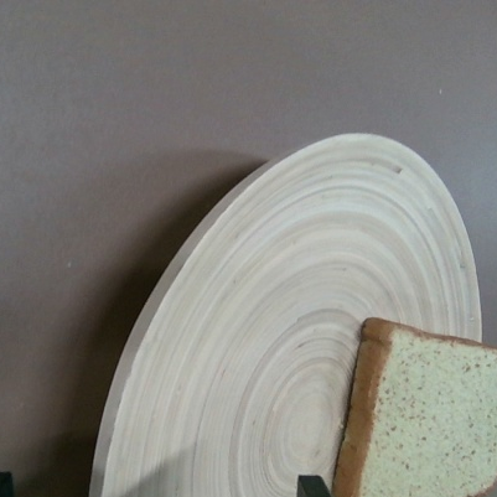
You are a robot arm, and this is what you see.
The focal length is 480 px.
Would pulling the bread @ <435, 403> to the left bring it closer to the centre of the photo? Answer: Yes.
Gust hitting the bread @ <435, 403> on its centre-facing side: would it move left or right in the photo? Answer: Right.
